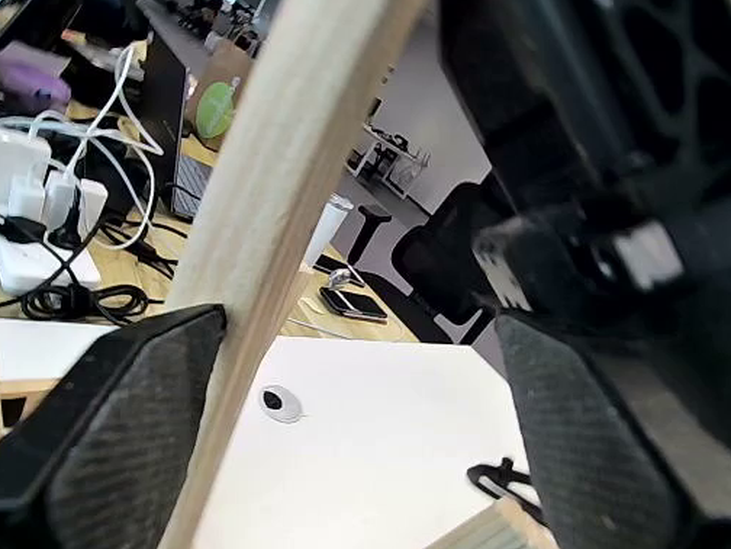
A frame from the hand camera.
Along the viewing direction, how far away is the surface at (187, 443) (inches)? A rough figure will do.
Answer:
Roughly 3 in from the viewpoint.
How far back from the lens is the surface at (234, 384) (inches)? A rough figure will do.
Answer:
Close to 4 in.
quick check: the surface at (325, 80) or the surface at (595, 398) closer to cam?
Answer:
The closer one is the surface at (595, 398).
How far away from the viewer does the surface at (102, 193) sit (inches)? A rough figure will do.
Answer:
About 21 in from the camera.
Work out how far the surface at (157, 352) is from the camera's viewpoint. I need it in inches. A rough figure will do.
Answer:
3 in or so.
